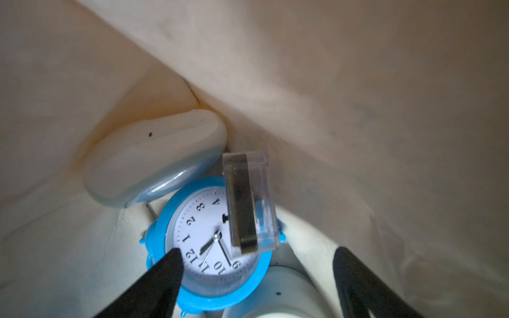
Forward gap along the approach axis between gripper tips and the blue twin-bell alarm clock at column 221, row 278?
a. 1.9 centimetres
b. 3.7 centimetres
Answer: b
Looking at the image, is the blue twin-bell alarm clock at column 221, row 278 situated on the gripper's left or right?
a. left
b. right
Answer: a
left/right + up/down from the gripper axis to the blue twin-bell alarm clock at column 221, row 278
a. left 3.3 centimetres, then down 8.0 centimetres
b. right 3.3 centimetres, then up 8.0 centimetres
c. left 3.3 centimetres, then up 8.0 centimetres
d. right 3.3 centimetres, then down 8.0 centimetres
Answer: a
